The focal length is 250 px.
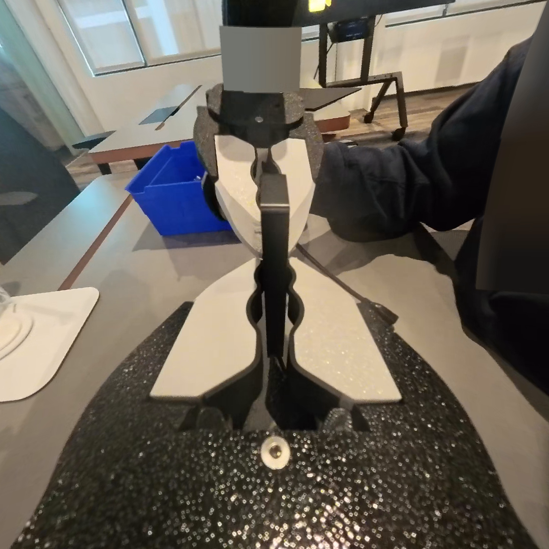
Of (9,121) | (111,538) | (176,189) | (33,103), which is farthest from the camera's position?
(33,103)

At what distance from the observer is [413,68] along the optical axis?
333.5cm

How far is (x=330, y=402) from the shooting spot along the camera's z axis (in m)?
0.07

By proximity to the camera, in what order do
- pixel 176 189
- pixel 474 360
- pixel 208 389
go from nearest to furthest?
pixel 208 389
pixel 474 360
pixel 176 189

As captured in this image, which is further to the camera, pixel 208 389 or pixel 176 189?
pixel 176 189

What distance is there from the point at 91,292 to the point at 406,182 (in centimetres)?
48.0

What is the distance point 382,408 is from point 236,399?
0.126 feet

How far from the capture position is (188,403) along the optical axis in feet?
0.20

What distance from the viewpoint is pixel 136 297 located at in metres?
0.36

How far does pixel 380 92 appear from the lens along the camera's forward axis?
8.695 feet

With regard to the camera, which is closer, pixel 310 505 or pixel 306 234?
pixel 310 505

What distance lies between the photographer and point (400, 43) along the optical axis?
3.16m

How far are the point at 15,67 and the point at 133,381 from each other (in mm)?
4627

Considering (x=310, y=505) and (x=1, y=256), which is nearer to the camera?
(x=310, y=505)

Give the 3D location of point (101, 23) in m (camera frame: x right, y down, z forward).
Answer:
(-2.035, -2.931, 2.981)

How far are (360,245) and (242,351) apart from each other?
353mm

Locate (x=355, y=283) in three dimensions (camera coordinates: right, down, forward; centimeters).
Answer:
(11.0, 1.3, 33.7)

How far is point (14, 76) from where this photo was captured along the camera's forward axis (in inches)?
111.98

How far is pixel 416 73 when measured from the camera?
337.4cm

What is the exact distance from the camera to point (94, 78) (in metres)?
3.25

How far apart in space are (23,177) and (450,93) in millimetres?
4602

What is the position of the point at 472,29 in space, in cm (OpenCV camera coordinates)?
(238.6, -294.4, 309.5)

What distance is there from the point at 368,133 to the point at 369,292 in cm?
302.6
